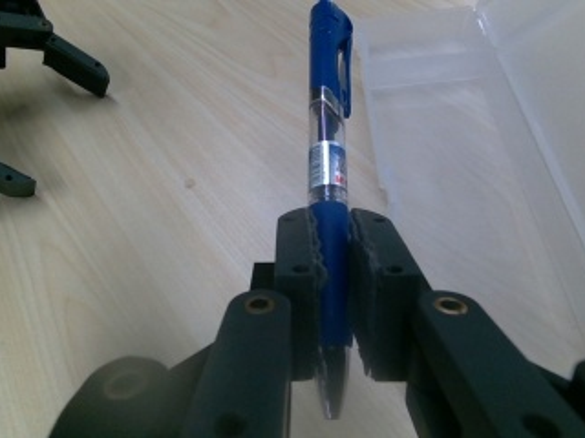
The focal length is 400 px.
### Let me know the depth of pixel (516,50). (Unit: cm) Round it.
24 cm

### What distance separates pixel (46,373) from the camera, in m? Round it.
0.17 m

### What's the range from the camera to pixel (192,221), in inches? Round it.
8 in

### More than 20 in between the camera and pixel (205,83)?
no

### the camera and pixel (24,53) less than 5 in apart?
no

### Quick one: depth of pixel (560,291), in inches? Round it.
6 in

